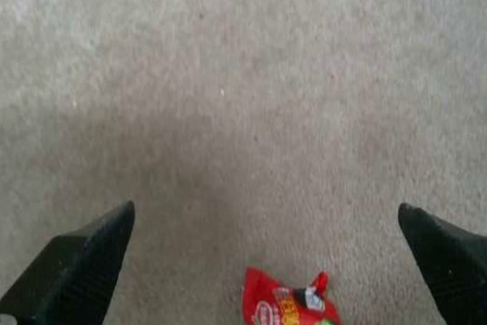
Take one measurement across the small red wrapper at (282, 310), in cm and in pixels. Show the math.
Actual size ≈ 6.9 cm
Endpoints: (242, 307), (339, 315)
Size in the image = √((339 - 242)² + (315 - 307)²) = 97 px
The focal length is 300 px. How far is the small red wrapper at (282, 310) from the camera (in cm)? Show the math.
Distance = focal length × actual size / size in the image = 300 × 6.9 / 97 = 21.3 cm
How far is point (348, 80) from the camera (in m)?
0.286
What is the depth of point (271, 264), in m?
0.241
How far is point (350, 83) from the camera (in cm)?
28.5
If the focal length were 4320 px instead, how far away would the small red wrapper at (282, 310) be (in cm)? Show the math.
Distance = focal length × actual size / size in the image = 4320 × 6.9 / 97 = 307.3 cm
